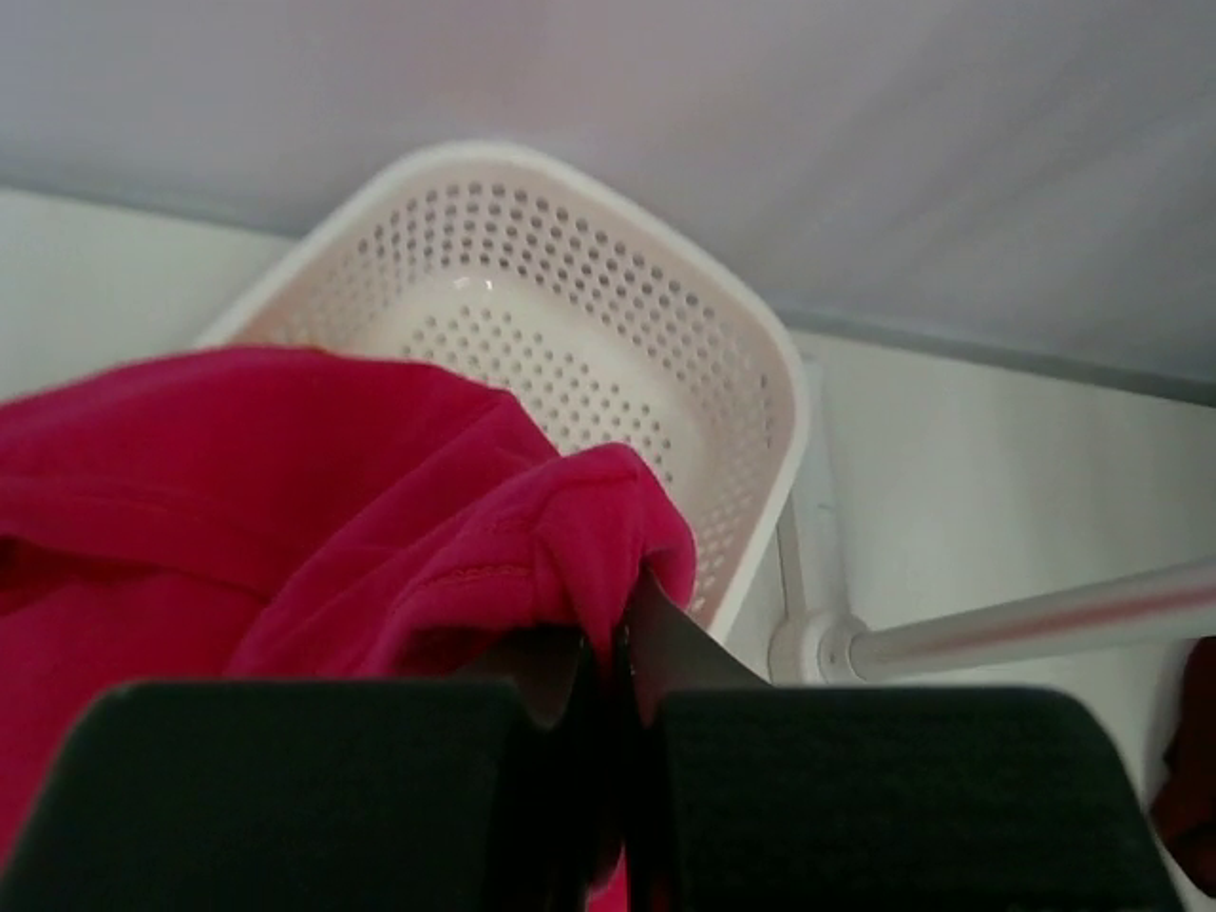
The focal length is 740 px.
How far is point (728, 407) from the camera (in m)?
0.41
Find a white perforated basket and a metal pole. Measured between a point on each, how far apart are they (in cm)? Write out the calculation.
White perforated basket: at (570, 306), depth ~ 42.9 cm
Metal pole: at (1066, 618), depth ~ 26.7 cm
Difference across the image ~ 23.9 cm
Depth difference = 42.9 - 26.7 = 16.2 cm
Distance = sqrt(difference across the image**2 + depth difference**2) = sqrt(23.9**2 + 16.2**2) = 28.9 cm
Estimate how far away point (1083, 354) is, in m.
0.57
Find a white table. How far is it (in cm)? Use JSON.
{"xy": [988, 474], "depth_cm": 50.2}
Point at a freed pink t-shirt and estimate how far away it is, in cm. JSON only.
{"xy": [285, 494], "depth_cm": 26.3}
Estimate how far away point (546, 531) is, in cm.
10.1
